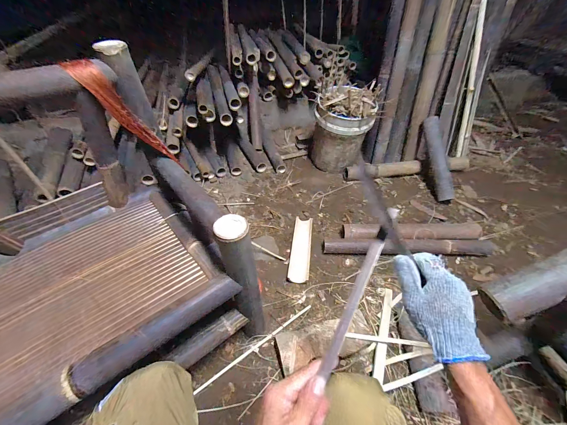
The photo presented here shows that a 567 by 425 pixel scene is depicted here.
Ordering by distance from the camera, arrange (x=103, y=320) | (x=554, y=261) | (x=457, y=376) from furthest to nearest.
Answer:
(x=103, y=320) > (x=554, y=261) > (x=457, y=376)

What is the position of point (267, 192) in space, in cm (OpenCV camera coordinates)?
(-8.7, -10.8, 132.5)

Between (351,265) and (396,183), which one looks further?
(396,183)

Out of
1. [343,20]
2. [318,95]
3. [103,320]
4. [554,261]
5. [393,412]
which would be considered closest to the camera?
[393,412]

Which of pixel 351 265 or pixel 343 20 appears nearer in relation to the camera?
pixel 351 265

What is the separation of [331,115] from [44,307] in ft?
3.819

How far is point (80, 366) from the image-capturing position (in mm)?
440

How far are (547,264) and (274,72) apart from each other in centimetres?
164.7

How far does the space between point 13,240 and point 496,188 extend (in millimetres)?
2094

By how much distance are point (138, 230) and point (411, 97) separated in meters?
1.364

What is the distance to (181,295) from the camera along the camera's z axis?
555 mm

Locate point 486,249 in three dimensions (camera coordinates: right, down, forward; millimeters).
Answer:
(842, 153, 1032)

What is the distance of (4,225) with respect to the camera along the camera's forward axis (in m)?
0.610

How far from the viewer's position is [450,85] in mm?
1308

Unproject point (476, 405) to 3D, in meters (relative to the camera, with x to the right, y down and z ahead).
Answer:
(0.214, 0.214, 0.277)

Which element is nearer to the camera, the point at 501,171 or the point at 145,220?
the point at 145,220

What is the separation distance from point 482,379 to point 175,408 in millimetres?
454

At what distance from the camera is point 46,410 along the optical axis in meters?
0.404

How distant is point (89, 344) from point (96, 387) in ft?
0.254

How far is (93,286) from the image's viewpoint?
1.876 feet

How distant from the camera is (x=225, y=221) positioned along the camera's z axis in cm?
50.7

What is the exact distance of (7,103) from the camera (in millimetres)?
1133

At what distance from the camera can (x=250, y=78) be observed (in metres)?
1.474
